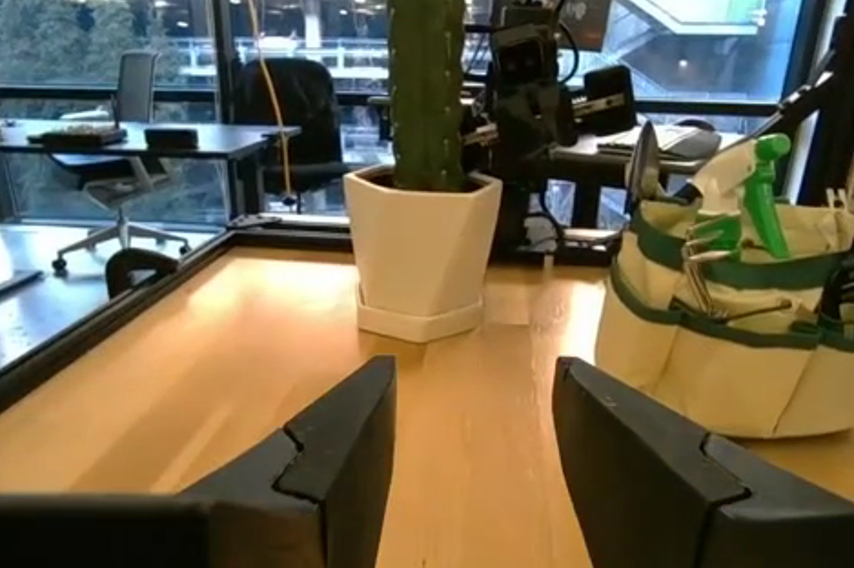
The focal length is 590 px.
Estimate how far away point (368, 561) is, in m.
0.082
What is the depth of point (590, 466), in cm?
8.7
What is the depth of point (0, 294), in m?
2.809
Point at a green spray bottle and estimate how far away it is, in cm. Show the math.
Location: (734, 179)
Opposite edges: (739, 246), (741, 142)
Size in the image = sqrt((741 - 739)^2 + (246 - 142)^2) = 104 px
Actual size ≈ 6.7 cm
Distance = focal length * actual size / size in the image = 590 * 6.7 / 104 = 38.0 cm
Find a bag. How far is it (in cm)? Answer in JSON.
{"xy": [763, 374], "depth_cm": 36.2}
